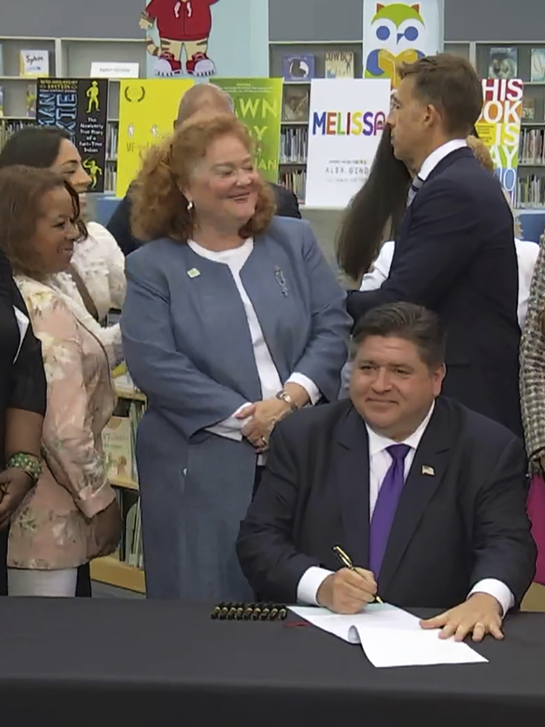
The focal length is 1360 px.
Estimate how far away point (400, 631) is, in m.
2.227
